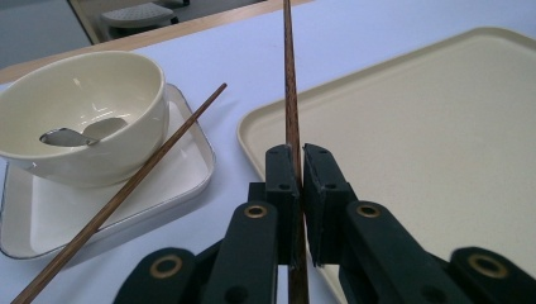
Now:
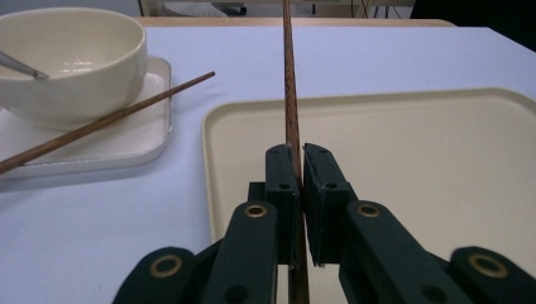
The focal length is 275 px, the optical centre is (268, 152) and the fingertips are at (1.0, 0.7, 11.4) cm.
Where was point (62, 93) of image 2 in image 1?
[110, 151]
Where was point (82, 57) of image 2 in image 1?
[98, 105]
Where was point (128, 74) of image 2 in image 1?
[159, 114]
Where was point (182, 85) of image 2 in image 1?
[203, 105]
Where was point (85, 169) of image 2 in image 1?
[151, 214]
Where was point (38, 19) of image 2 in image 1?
[43, 79]
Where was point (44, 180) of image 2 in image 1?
[117, 237]
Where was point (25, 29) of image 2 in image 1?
[34, 93]
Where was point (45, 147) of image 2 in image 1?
[109, 207]
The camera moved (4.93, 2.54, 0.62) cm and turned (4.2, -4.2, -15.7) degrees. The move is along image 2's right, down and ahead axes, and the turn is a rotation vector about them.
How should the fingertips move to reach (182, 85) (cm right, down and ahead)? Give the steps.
Same point in image 1: (203, 105)
Lens distortion: small
Without the rotation = (203, 105) rotated by (-4.2, 4.2, 15.7) degrees = (236, 113)
Shift in x = 236 − 182 = 54 px
Pixels from centre = 236 − 268 = -32 px
Depth = (focal length × move right − pixels from centre × move ahead) / shift = (275 × 4.93 − (-32) × 0.62) / 54 = (1355.75 − (-19.84)) / 54 = 1375.59 / 54 = 25.5 cm
Right of the camera = (x − centre x) × depth / focal length = (182 − 268) × 25.5 / 275 = -8.0 cm
Down from the camera = (y − centre y) × depth / focal length = (85 − 152) × 25.5 / 275 = -6.2 cm
From the fingertips = (right, down, depth) − fingertips = (-8.0, -6.2, 25.5) − (1.0, 0.7, 11.4) = (-9.0, -6.9, 14.1) cm
Would the fingertips close on that exact spot? no
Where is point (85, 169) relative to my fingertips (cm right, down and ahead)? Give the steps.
Same point in image 1: (151, 214)
Lens distortion: small
Without the rotation = (151, 214) rotated by (-4.2, 4.2, 15.7) degrees = (158, 202)
Shift in x = 158 − 85 = 73 px
Pixels from centre = 158 − 268 = -110 px
Depth = (focal length × move right − pixels from centre × move ahead) / shift = (275 × 4.93 − (-110) × 0.62) / 73 = (1355.75 − (-68.2)) / 73 = 1423.95 / 73 = 19.5 cm
Right of the camera ≈ -13.1 cm
Down from the camera ≈ 1.2 cm
From the fingertips = (right, down, depth) − fingertips = (-13.1, 1.2, 19.5) − (1.0, 0.7, 11.4) = (-14.1, 0.5, 8.1) cm
Would the fingertips close on that exact spot? no
